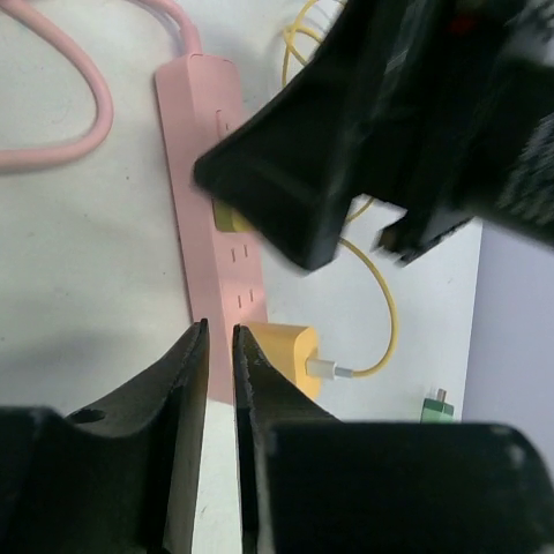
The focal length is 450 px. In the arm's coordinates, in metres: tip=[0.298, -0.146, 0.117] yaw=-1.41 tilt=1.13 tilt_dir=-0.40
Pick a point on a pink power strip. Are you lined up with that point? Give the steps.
Pink power strip: at (200, 89)
Where the gripper would land if lowered straight down: (65, 313)
Error right in the picture ≈ 0.056 m
Error up in the picture ≈ 0.116 m
Picture right, in the arm's axes = (cos(yaw), sin(yaw)) = (cos(-1.41), sin(-1.41)) = (0.160, -0.987)
Picture up, in the arm's axes = (-sin(yaw), cos(yaw)) = (0.987, 0.160)
Move = error right × picture right + error up × picture up = 0.056 × (0.160, -0.987) + 0.116 × (0.987, 0.160) = (0.123, -0.037) m
Goal = tip + move = (0.298, -0.146) + (0.123, -0.037) = (0.421, -0.183) m
Length of the move = √(0.123² + (-0.037)²) = 0.128 m
Lined up (within 0.02 m)? 0.128 ≥ 0.02, so no
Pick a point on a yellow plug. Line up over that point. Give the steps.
Yellow plug: at (287, 345)
Where the gripper would land if lowered straight down: (65, 313)
Error right in the picture ≈ 0.094 m
Error up in the picture ≈ -0.019 m
Picture right, in the arm's axes = (cos(yaw), sin(yaw)) = (cos(-1.41), sin(-1.41)) = (0.160, -0.987)
Picture up, in the arm's axes = (-sin(yaw), cos(yaw)) = (0.987, 0.160)
Move = error right × picture right + error up × picture up = 0.094 × (0.160, -0.987) + (-0.019) × (0.987, 0.160) = (-0.004, -0.096) m
Goal = tip + move = (0.298, -0.146) + (-0.004, -0.096) = (0.294, -0.242) m
Length of the move = √((-0.004)² + (-0.096)²) = 0.096 m
Lined up before the move (within 0.02 m)? 0.096 ≥ 0.02, so no
